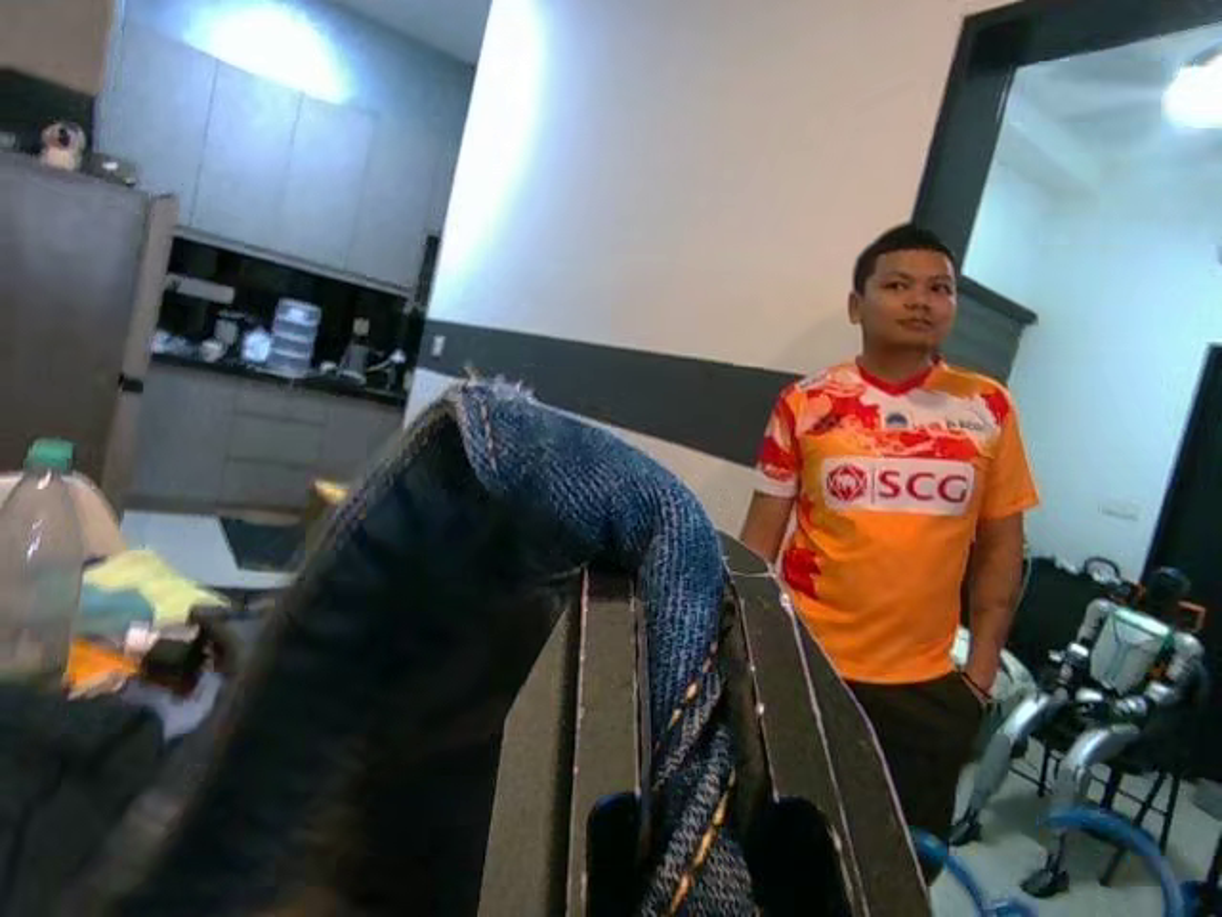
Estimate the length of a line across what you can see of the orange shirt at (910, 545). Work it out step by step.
Physical size: about 47.9 cm
Endpoints: (866, 374), (943, 673)
Size in the image = sqrt((943 - 866)^2 + (673 - 374)^2) = 309 px
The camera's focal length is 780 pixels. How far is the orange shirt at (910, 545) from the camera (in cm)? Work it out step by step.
Distance from the camera = focal length * physical size / size in the image = 780 * 47.9 / 309 = 120.9 cm
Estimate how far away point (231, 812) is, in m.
0.12
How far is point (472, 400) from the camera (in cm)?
10.5
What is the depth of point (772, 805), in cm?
6.4
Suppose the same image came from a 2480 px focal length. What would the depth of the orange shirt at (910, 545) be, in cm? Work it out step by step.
Distance from the camera = focal length * physical size / size in the image = 2480 * 47.9 / 309 = 384.4 cm
